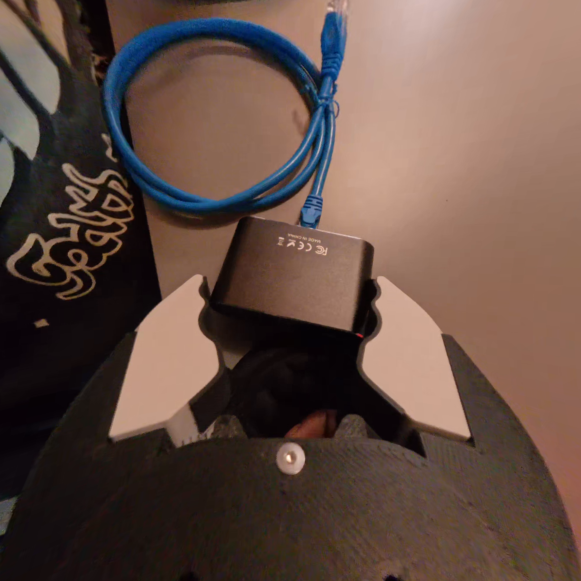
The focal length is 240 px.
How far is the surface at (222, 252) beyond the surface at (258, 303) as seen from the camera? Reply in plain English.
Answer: Approximately 36 millimeters.
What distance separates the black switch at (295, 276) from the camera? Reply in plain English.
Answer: The black switch at (295, 276) sits about 119 millimeters away.
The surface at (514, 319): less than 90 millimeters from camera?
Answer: No
